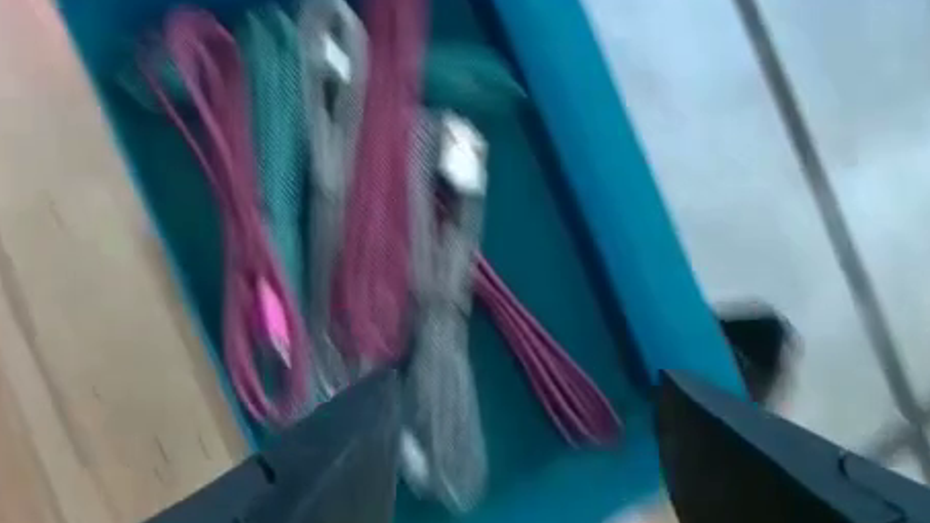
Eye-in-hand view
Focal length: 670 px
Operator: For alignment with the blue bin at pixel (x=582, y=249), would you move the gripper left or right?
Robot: right
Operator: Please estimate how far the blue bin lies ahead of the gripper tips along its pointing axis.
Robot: 21.2 centimetres
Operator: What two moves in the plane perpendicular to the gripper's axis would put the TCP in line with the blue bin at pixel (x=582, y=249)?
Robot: right by 4.1 centimetres; down by 4.4 centimetres
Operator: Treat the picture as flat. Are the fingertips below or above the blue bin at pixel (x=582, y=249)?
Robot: below
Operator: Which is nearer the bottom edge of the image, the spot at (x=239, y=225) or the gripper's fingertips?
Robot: the gripper's fingertips
